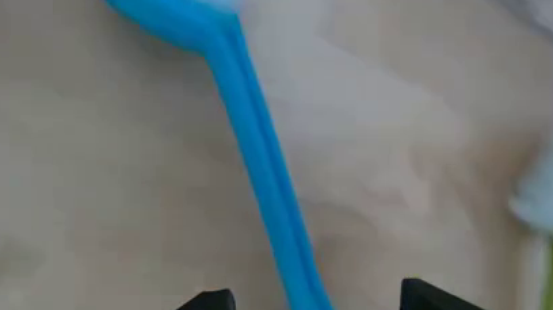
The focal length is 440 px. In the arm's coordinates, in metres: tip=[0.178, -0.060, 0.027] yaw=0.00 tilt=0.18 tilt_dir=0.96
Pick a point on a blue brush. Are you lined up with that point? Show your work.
Blue brush: pixel (180, 2)
Spot straight below the gripper: (296, 259)
Error right in the picture ≈ -0.032 m
Error up in the picture ≈ 0.074 m
Picture right, in the arm's axes = (cos(yaw), sin(yaw)) = (cos(0.00), sin(0.00)) = (1.000, 0.000)
Picture up, in the arm's axes = (-sin(yaw), cos(yaw)) = (0.000, 1.000)
Move = error right * picture right + error up * picture up = -0.032 * (1.000, 0.000) + 0.074 * (0.000, 1.000) = (-0.032, 0.074) m
New position = tip + move = (0.178, -0.060) + (-0.032, 0.074) = (0.146, 0.014) m
Distance to move = sqrt((-0.032)^2 + 0.074^2) = 0.081 m
Lined up (within 0.02 m)? 0.081 >= 0.02, so no
